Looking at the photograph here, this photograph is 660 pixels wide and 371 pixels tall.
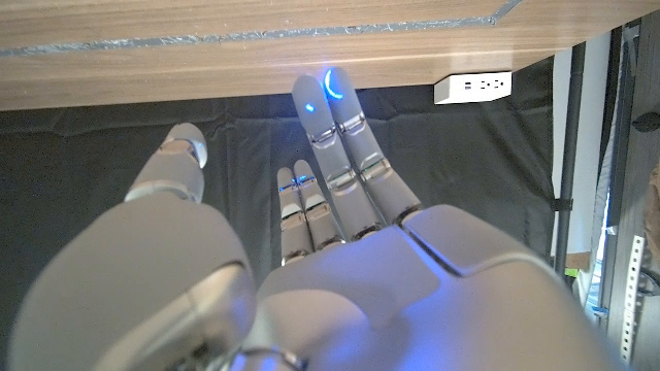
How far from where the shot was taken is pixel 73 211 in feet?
1.87

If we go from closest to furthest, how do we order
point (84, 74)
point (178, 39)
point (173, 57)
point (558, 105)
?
point (178, 39), point (173, 57), point (84, 74), point (558, 105)

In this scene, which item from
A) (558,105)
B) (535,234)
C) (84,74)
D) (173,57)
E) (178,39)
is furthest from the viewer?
(535,234)

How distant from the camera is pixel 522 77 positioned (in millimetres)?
514

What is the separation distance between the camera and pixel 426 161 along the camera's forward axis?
574mm

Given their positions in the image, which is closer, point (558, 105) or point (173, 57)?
point (173, 57)

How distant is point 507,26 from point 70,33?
0.54 meters

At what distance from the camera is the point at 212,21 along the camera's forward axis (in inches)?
10.20

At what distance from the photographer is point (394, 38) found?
0.33 meters

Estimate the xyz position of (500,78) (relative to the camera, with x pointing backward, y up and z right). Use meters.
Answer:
(-0.496, 0.222, 0.378)

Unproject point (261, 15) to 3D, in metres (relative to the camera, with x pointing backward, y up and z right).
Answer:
(-0.256, 0.179, -0.071)

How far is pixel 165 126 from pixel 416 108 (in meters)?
0.61

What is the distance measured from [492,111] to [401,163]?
0.25 metres

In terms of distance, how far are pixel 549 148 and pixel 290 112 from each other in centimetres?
60.4

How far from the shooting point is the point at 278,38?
0.31m

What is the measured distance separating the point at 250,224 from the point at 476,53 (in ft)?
1.85

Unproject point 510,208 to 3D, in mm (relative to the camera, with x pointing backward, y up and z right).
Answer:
(-576, -41, 465)

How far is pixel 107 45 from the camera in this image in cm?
29.6

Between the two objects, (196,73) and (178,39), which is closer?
(178,39)

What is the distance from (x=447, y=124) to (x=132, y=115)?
0.76 metres

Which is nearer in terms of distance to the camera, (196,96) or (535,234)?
(196,96)

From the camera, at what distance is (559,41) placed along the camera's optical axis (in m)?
0.37

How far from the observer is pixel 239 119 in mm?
556
